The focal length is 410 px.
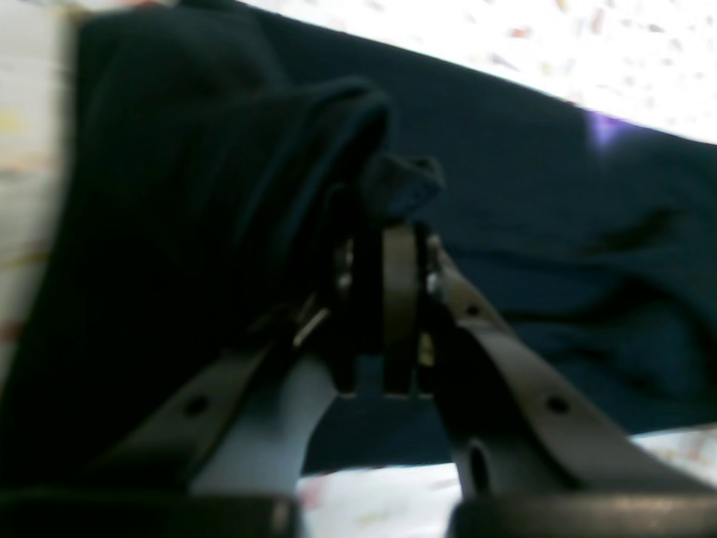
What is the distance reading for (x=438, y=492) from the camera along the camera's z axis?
0.708 feet

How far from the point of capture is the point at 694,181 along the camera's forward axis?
0.299 metres

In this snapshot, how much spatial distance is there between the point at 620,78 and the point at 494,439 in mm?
319

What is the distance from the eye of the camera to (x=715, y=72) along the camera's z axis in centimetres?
32.5

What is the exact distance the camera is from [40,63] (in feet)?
0.535

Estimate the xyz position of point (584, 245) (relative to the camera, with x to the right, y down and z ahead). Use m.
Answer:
(0.137, -0.014, 0.238)

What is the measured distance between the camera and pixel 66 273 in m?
0.153

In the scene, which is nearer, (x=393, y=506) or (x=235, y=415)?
(x=235, y=415)

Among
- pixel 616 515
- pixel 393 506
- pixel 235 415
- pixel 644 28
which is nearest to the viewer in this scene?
pixel 616 515

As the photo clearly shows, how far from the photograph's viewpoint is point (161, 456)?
5.4 centimetres

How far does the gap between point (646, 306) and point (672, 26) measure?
23.1 centimetres

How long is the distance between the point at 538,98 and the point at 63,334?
27.5cm

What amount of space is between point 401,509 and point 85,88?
0.241m

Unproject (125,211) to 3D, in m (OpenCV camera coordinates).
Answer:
(-0.085, -0.021, 0.153)

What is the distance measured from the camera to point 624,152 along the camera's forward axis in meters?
0.276

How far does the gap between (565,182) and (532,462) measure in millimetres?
229

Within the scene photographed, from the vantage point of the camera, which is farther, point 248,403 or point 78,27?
point 78,27

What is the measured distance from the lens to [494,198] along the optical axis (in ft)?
0.725

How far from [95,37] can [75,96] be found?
2.5 cm

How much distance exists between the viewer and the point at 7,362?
15.6 cm

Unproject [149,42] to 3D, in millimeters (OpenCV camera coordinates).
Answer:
(-78, -85, 156)

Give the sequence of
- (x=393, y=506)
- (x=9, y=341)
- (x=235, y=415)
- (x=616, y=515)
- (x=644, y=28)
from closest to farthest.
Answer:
(x=616, y=515) < (x=235, y=415) < (x=9, y=341) < (x=393, y=506) < (x=644, y=28)

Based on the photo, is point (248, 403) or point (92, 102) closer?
point (248, 403)
